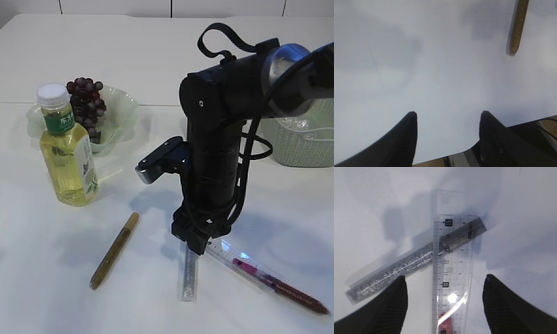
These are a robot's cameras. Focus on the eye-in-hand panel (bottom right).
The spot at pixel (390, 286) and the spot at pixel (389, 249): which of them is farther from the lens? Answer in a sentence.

Depth comparison of the spot at pixel (390, 286) and the spot at pixel (389, 249): the farther is the spot at pixel (389, 249).

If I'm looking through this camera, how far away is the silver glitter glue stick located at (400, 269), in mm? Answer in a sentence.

The camera sees the silver glitter glue stick located at (400, 269) at a depth of 140 mm.

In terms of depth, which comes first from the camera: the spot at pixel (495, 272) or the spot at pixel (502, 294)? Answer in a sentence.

Checking the spot at pixel (495, 272) against the spot at pixel (502, 294), the one with less depth is the spot at pixel (502, 294).

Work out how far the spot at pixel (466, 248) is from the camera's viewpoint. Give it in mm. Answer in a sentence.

From the lens, the spot at pixel (466, 248) is about 137 mm away.

